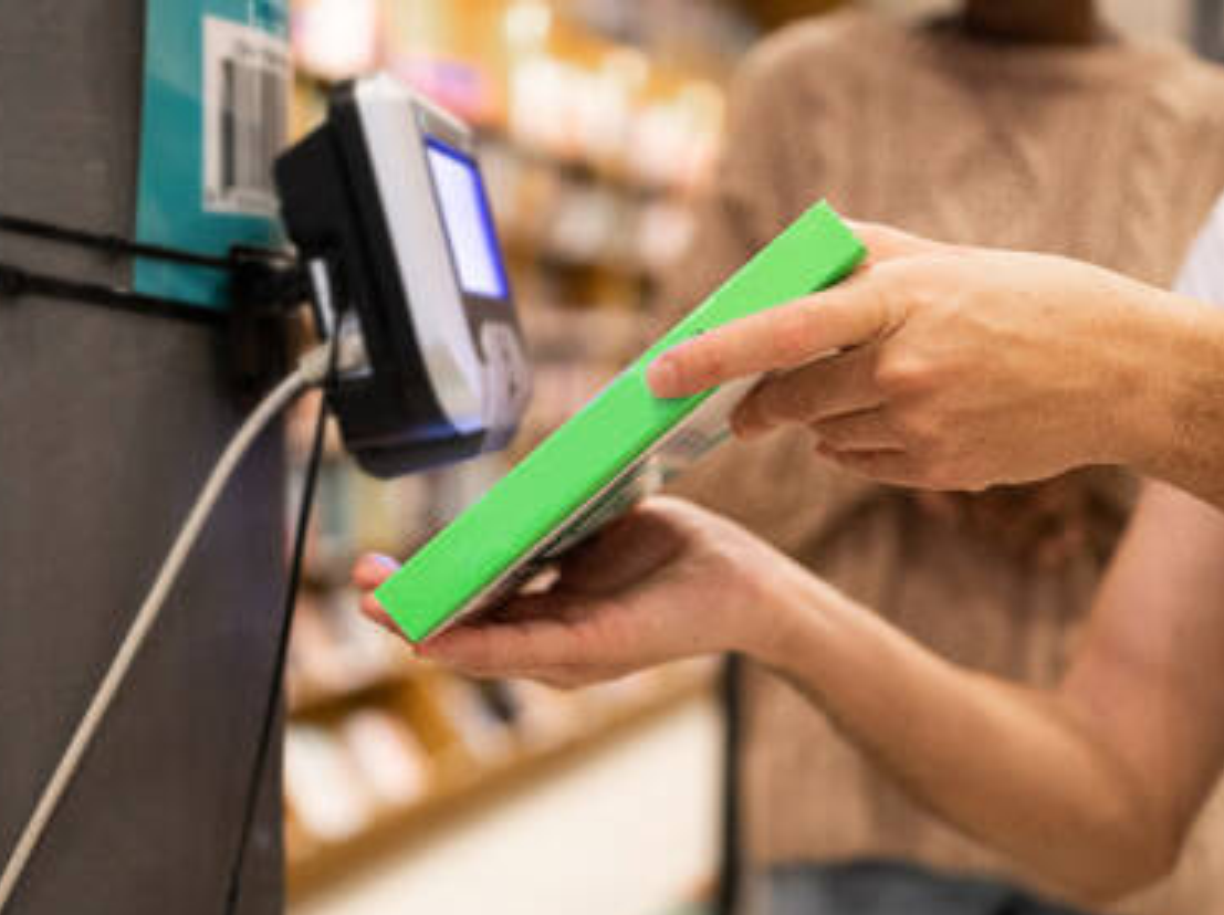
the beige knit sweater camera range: 162.9 centimeters
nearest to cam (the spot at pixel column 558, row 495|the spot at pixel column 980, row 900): the spot at pixel column 558, row 495
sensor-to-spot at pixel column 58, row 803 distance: 101.1 centimeters
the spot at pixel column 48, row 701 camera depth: 100.8 centimeters
